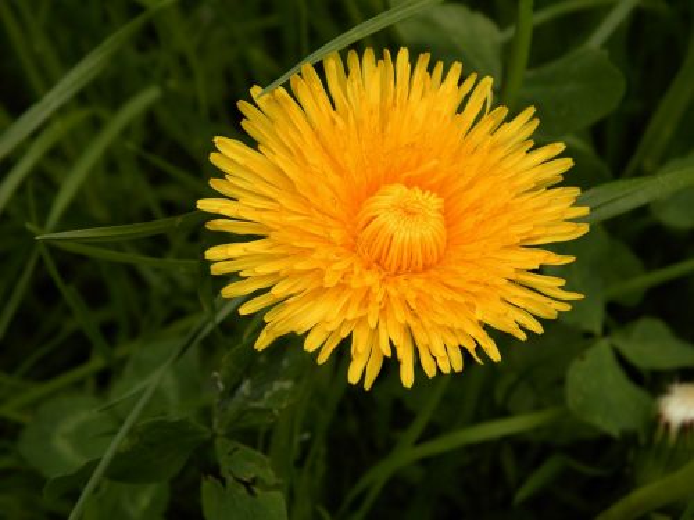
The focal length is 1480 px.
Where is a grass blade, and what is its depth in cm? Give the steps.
Pixel: (454, 443)
Opposite edges: (349, 492), (557, 409)
Apparent size = √((557 - 349)² + (492 - 409)²) = 224 px
Physical size ≈ 2.8 cm
Depth = focal length · physical size / apparent size = 1480 · 2.8 / 224 = 18.5 cm
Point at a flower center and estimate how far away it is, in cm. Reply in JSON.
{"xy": [401, 229], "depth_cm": 16.3}
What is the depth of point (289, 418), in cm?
17.7
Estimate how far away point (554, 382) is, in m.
0.208
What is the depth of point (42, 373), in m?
0.227
